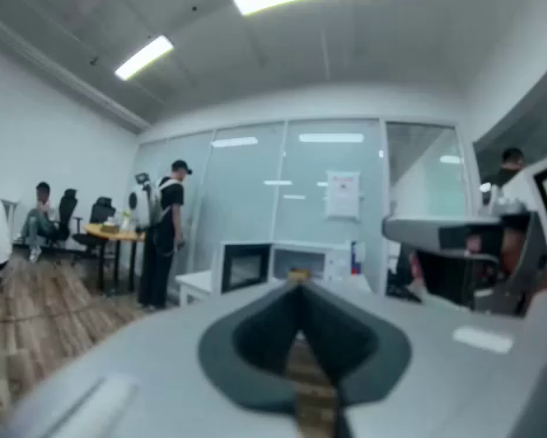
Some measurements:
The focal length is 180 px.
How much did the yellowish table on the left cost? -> I can't tell its price from this view.
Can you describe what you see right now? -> I see an indoor workspace with a pale table in front of me, a dark gripper at the bottom, frosted glass panels along the back, and a few people around the room.
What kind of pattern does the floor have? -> It has a wood-plank pattern in brownish tones.
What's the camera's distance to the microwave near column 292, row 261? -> roughly 1.02 m
